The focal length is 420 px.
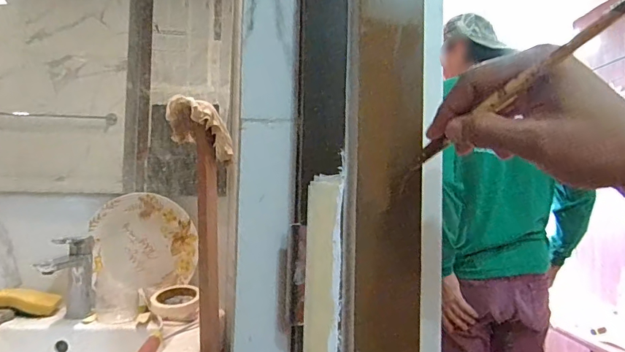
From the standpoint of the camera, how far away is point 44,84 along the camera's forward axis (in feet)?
7.028

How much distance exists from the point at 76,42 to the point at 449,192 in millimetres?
2064

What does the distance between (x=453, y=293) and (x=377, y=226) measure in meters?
0.904

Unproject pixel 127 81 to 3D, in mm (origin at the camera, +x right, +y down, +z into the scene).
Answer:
(-984, -503, 2254)

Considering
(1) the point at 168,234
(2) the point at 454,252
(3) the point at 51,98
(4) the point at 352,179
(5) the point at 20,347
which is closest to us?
(4) the point at 352,179

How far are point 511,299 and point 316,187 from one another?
1.005 meters

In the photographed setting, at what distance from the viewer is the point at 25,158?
7.080ft

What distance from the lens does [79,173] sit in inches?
88.15

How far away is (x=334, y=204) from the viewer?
36.6cm

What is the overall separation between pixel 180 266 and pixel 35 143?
172.6cm

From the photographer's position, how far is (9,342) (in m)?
0.760

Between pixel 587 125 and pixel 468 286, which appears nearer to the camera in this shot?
pixel 587 125

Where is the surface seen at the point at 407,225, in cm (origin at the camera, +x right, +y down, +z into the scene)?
(8.0, 4.2, 36.1)

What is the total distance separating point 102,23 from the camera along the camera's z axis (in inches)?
88.25

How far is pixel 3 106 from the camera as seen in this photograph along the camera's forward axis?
210.1 cm

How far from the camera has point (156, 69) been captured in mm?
2206

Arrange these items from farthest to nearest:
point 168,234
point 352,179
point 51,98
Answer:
point 51,98 > point 168,234 > point 352,179

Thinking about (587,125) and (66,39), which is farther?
(66,39)

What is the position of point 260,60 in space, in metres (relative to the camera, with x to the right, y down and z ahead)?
(-0.048, -0.106, 0.392)

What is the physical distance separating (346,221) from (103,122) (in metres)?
2.148

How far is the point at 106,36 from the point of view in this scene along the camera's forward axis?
2249 mm

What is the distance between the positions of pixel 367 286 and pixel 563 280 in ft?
8.673

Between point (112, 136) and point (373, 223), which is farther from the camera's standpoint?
point (112, 136)
